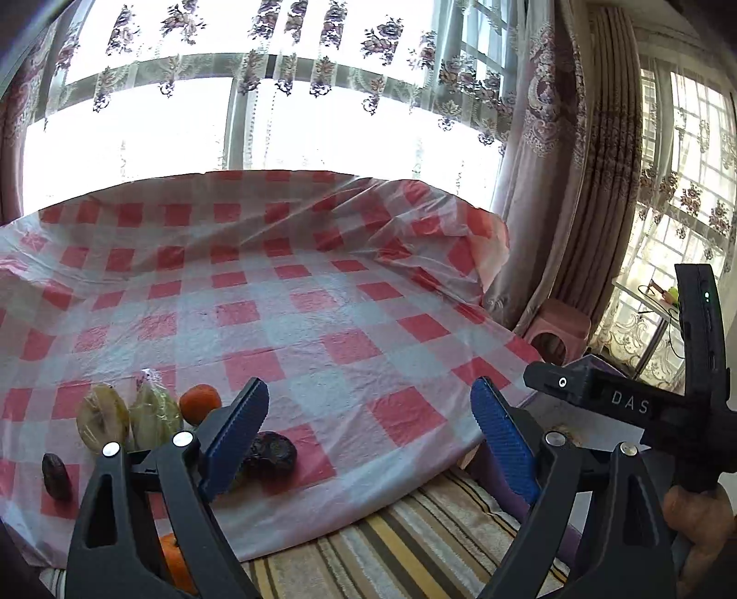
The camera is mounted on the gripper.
deeper of the checked cloth at <323, 323> and the dark wrinkled fruit at <272, 454> = checked cloth
the spot at <391, 174> or the spot at <195, 113> farther away = spot at <391, 174>
depth order the spot at <481, 94> vs the spot at <202, 361> - farther = spot at <481, 94>
